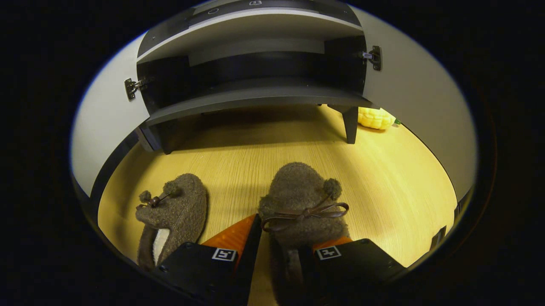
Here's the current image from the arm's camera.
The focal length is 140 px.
**Question:** Between pixel column 225, row 80 and pixel column 374, row 131, which is further from where the shot was taken?
**Answer:** Pixel column 225, row 80

**Question:** Compute the norm of the vector from pixel column 363, row 137 to pixel column 257, row 236. Give it in cm.
**Answer:** About 34.9 cm

**Question:** Pixel column 189, row 224 — depth (cm)?
**Answer:** About 12.3 cm

**Question:** Of pixel column 257, row 236 and pixel column 311, row 60, which is a longer way from the camera?
**Answer:** Pixel column 311, row 60

